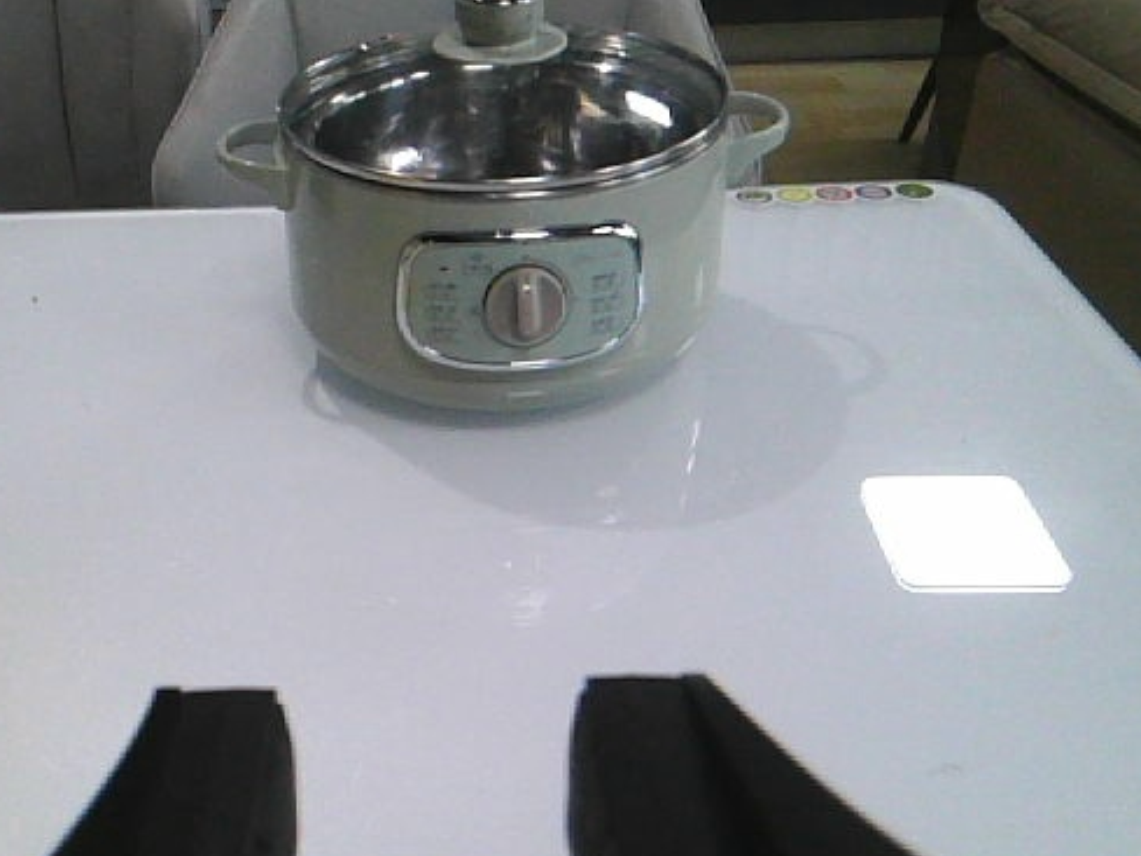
Please state how far the lid at (600,96) has to travel left/right, up/down and forward/back, in directions relative to the camera, to get to the electric pot at (498,187).
A) left by 58 mm; up by 62 mm; back by 67 mm
B) left by 58 mm; down by 62 mm; back by 67 mm
C) right by 58 mm; up by 62 mm; back by 67 mm
D) right by 58 mm; down by 62 mm; back by 67 mm
Answer: B) left by 58 mm; down by 62 mm; back by 67 mm
is the electric pot at (498,187) more than 620 mm across
A) Yes
B) No
Answer: B) No
